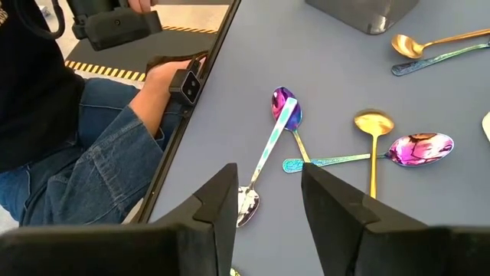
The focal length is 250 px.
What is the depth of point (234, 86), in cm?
43.9
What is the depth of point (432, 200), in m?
0.29
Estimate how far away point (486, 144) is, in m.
0.31
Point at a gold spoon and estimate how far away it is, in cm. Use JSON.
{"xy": [373, 122], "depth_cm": 34.1}
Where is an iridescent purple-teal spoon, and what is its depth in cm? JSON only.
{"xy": [281, 94], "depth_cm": 37.5}
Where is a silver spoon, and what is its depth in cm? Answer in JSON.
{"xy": [249, 199], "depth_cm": 32.8}
